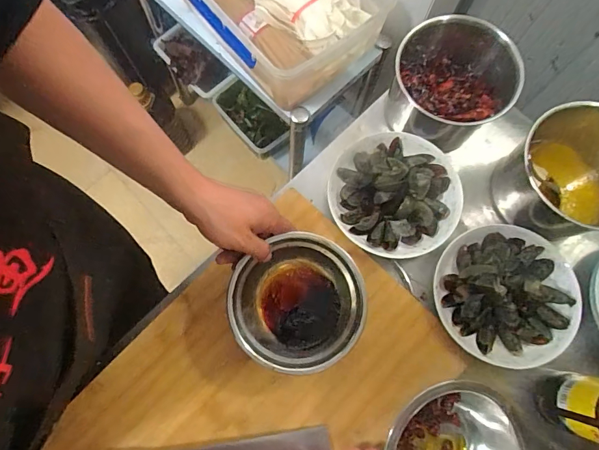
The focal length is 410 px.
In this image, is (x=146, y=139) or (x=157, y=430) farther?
(x=157, y=430)

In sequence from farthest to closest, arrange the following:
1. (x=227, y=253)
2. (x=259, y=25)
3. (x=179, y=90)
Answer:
1. (x=179, y=90)
2. (x=259, y=25)
3. (x=227, y=253)

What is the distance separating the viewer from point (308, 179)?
58.0 centimetres

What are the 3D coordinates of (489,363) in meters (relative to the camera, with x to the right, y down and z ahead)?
(0.227, 0.165, 0.504)

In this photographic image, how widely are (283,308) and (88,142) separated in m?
0.28

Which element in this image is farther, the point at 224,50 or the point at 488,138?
the point at 224,50

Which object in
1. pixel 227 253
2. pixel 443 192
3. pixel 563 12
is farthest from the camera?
pixel 563 12

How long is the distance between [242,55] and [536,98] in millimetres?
542

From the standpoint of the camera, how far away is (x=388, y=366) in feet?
1.65

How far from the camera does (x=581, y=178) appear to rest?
1.861 feet

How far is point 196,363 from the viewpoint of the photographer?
0.50 meters

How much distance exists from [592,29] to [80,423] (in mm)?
892

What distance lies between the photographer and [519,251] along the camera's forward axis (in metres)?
0.54

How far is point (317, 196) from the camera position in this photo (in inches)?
22.47

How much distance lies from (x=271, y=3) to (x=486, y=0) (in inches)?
15.43

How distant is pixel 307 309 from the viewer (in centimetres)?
48.8

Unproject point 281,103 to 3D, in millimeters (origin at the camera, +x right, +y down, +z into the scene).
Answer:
(-36, -246, 821)

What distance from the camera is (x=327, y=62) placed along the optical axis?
2.404 ft

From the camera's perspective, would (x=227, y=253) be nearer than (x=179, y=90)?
Yes

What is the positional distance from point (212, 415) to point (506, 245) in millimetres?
427

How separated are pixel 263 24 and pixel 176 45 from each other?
399 millimetres

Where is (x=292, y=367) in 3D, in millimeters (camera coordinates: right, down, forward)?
(-8, 153, 440)

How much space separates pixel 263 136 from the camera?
1.06 metres
